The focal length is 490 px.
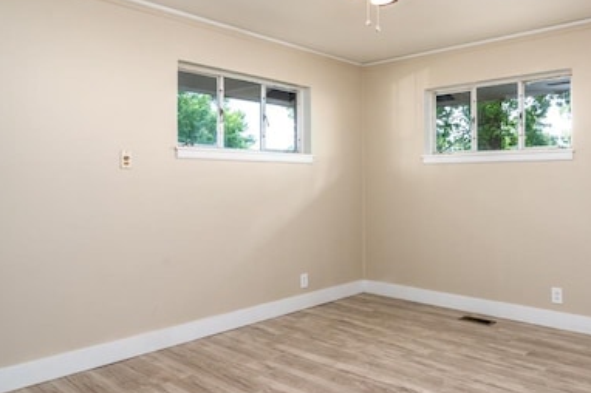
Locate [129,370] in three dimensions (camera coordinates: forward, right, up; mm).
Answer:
(3387, -1045, -1114)

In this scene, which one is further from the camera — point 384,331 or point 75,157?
point 384,331

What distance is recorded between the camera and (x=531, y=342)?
11.6 feet

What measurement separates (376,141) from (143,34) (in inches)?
101

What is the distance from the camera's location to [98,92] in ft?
11.3

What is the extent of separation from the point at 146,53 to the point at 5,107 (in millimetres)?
978

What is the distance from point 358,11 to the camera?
142 inches

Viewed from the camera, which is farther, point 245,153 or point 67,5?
point 245,153

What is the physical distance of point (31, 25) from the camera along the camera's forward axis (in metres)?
3.16

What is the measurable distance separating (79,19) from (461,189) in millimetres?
3348

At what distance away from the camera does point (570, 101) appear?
3.76 m

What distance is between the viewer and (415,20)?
3734mm

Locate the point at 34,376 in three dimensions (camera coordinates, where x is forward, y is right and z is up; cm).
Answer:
(322, -153, -107)

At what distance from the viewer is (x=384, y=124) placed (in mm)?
5095

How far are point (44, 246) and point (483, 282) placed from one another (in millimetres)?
3447

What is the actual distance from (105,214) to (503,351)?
9.56 ft

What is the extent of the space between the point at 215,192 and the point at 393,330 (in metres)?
1.83

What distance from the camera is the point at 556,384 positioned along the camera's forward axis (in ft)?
9.16

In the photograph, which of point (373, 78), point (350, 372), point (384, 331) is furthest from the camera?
point (373, 78)

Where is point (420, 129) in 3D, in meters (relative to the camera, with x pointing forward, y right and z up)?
(4.78, 1.27, 0.68)

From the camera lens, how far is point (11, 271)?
3142 millimetres

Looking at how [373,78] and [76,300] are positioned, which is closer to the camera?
[76,300]

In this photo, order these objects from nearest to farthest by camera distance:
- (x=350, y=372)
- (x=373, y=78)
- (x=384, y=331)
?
(x=350, y=372) < (x=384, y=331) < (x=373, y=78)
